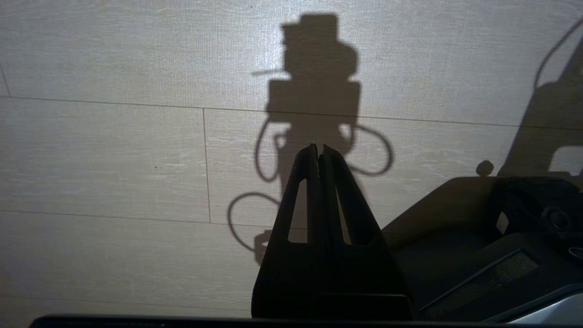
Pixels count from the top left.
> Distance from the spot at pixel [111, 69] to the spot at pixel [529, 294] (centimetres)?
Estimated: 54.9 cm.
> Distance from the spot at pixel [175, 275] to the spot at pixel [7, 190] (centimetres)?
Estimated: 31.6 cm.
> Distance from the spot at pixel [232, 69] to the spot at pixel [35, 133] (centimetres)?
Estimated: 33.2 cm.
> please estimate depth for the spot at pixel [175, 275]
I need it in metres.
Depth: 0.552 m.
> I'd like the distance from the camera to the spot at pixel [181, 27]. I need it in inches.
It's 15.4 in away.
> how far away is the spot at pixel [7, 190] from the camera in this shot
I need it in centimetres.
49.6 cm from the camera.
